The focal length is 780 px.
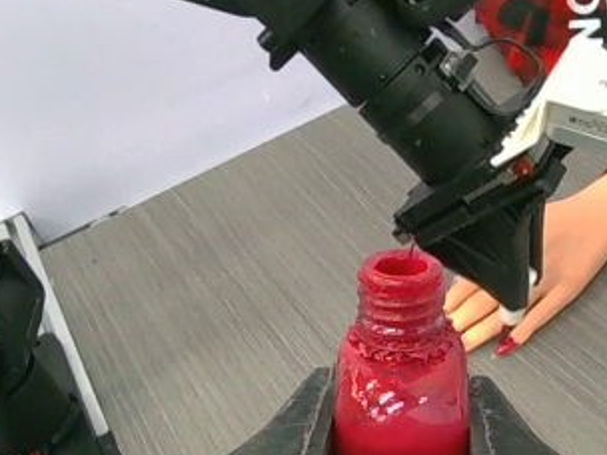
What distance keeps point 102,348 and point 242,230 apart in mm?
158

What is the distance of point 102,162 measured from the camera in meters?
0.849

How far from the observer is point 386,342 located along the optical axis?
108mm

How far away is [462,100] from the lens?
0.392 meters

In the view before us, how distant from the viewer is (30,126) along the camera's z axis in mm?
804

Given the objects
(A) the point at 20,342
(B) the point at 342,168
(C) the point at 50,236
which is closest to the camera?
(A) the point at 20,342

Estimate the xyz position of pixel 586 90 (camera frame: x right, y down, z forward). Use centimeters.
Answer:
(12.3, -6.0, 33.2)

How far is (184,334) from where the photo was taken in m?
0.629

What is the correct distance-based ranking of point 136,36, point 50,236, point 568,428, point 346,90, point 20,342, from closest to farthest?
point 346,90 < point 568,428 < point 20,342 < point 136,36 < point 50,236

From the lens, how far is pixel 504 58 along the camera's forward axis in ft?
2.719

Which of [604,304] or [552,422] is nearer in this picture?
[552,422]

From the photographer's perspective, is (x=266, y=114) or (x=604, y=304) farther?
(x=266, y=114)

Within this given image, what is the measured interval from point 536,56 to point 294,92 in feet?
0.910

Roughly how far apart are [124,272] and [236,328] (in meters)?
0.147

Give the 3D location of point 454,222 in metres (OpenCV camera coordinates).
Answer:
(0.081, -0.003, 0.413)

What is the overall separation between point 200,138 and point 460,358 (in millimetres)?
786

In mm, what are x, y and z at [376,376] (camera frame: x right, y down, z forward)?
(10, 21, 108)

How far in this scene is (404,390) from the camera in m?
0.106

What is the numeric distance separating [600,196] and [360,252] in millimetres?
197

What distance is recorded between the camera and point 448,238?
1.420 ft

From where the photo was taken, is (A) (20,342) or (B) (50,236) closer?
(A) (20,342)

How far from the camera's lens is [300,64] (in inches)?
34.72

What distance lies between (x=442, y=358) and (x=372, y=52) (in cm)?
29.0
